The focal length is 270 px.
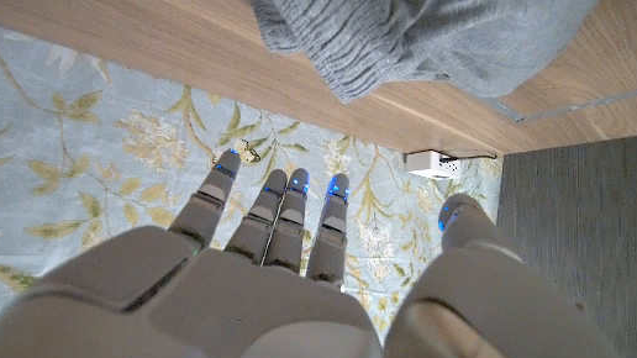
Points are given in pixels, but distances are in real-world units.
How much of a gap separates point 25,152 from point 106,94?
0.114 metres

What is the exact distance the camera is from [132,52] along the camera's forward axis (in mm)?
353

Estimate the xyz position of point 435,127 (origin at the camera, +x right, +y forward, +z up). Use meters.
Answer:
(0.226, 0.557, 0.090)

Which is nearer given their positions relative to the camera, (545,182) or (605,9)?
(605,9)

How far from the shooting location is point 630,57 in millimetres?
317

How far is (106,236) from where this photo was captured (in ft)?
1.151

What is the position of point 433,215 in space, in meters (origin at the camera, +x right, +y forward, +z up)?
(0.332, 0.808, -0.101)

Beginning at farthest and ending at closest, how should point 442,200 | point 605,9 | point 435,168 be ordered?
point 442,200, point 435,168, point 605,9

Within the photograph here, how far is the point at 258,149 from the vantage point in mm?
496

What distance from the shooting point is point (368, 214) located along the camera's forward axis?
0.645 m

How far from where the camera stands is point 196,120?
1.435 feet

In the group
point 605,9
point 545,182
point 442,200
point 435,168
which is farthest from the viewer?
point 545,182

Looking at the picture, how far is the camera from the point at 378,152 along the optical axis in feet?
2.258

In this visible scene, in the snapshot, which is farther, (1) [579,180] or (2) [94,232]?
(1) [579,180]

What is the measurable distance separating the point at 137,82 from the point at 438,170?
65.5 centimetres

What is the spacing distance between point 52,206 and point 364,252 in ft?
1.791

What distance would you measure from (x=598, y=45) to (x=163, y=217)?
1.795ft

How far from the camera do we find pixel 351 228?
1.993 ft

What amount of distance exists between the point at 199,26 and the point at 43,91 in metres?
0.220

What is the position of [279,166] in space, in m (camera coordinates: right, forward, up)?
(-0.074, 0.517, 0.021)

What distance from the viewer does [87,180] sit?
0.346 metres

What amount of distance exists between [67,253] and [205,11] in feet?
1.049
